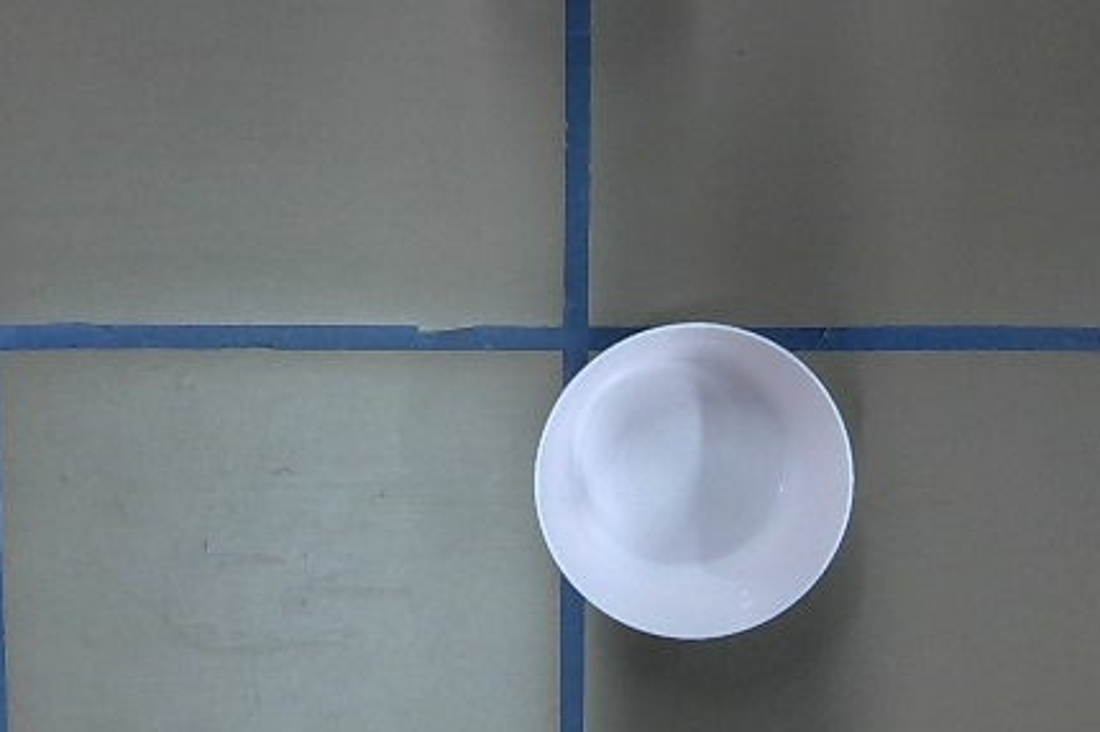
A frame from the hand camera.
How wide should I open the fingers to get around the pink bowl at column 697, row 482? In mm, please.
121
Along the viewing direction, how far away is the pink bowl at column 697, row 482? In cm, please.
48.3
